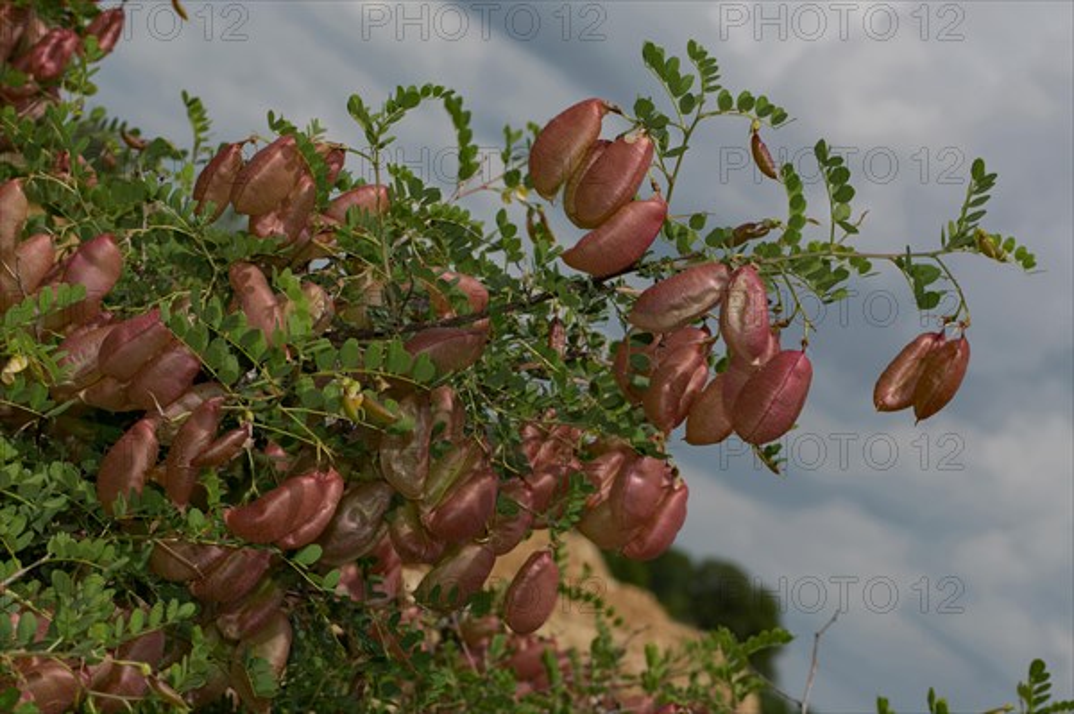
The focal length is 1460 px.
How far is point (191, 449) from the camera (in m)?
2.20
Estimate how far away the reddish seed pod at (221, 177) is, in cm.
255.9
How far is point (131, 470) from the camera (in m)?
2.29
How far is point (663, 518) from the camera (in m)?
2.53
